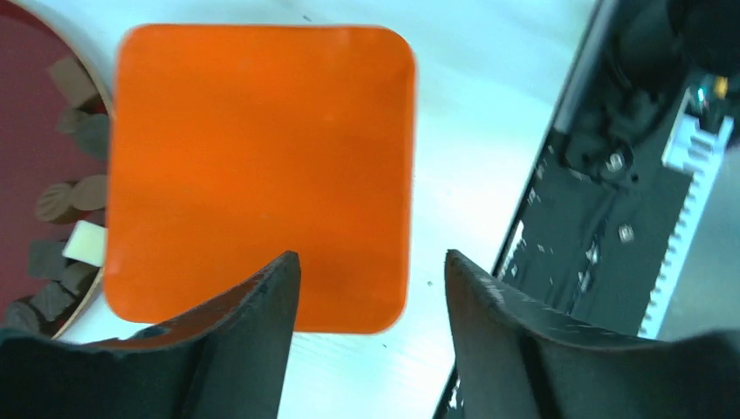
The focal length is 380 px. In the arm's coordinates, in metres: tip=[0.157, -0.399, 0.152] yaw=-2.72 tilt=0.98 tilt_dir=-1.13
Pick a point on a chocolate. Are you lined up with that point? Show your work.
Chocolate: pixel (52, 300)
Where the gripper would land, going straight down: (374, 254)
Error right in the image ≈ -0.239 m
Error up in the image ≈ -0.034 m
Image right, in the arm's axes = (cos(yaw), sin(yaw)) = (cos(-2.72), sin(-2.72)) = (-0.912, -0.409)
Image up, in the arm's axes = (-sin(yaw), cos(yaw)) = (0.409, -0.912)
Move = error right * image right + error up * image up = -0.239 * (-0.912, -0.409) + (-0.034) * (0.409, -0.912) = (0.204, 0.129) m
Goal = tip + move = (0.157, -0.399) + (0.204, 0.129) = (0.361, -0.270) m
Length of the move = sqrt(0.204^2 + 0.129^2) = 0.241 m
Lined up (within 0.02 m)? 0.241 >= 0.02, so no
